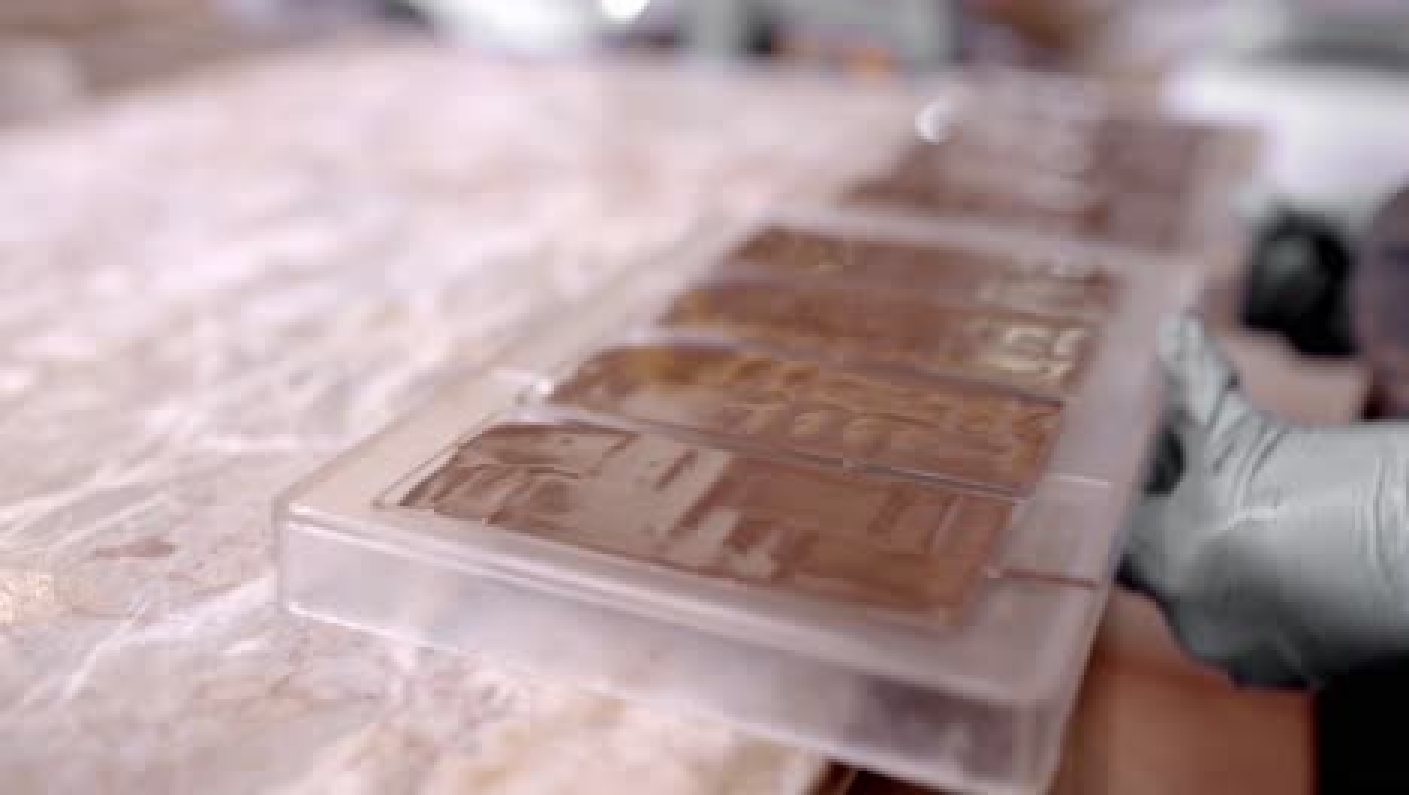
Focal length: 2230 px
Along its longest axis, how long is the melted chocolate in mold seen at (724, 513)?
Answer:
About 5.8 inches, I think.
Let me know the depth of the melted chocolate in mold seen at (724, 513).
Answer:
It's roughly 23.2 inches from the lens.
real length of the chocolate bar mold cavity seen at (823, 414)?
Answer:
Around 5.6 inches, longest side.
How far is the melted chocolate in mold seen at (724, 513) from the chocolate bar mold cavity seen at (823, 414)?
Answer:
My estimate is 2.6 inches.
